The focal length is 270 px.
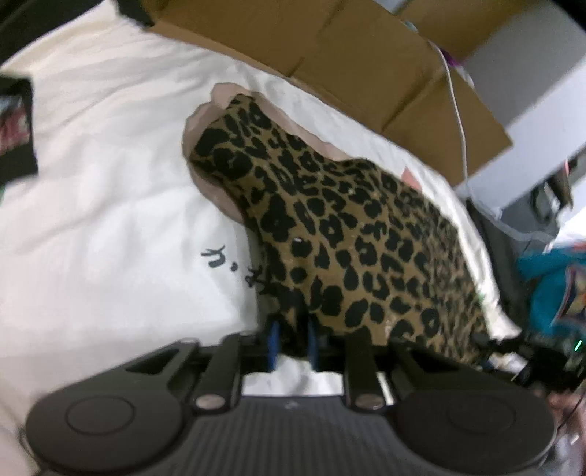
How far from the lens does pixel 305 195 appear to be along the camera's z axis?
0.634 ft

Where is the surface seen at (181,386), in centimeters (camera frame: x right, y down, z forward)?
(-3.3, 4.0, 6.9)

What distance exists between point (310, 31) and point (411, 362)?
0.453 meters

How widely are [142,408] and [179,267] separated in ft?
0.335

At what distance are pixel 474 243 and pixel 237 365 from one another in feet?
1.728

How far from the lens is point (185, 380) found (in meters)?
0.072

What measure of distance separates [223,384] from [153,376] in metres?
0.022

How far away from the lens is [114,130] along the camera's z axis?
164 mm

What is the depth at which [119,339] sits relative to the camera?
0.107 meters

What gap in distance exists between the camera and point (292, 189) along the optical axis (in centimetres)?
18.8

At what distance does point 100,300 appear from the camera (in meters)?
0.110

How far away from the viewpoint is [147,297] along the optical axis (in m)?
0.126

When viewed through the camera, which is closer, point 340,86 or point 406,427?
point 406,427

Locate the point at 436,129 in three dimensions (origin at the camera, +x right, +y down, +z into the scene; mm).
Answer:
(297, -256, 459)

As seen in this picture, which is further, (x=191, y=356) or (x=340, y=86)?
(x=340, y=86)

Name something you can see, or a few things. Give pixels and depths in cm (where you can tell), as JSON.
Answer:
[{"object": "pale pink garment", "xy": [205, 121]}, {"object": "white cable", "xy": [457, 106]}, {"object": "leopard-print garment", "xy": [348, 234]}, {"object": "teal garment", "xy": [552, 286]}, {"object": "cream bedsheet", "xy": [102, 175], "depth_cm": 14.5}]

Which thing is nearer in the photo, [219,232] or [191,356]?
[191,356]

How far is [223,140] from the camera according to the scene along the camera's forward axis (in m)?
0.176
